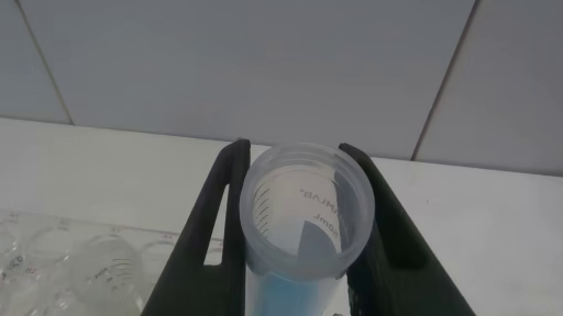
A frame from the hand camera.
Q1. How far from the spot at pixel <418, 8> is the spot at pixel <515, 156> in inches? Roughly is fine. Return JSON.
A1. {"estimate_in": 8}

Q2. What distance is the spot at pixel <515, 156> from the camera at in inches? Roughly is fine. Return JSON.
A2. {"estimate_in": 15}

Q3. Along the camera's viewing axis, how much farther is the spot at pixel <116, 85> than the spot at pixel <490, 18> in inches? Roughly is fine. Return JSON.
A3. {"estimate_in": 3}

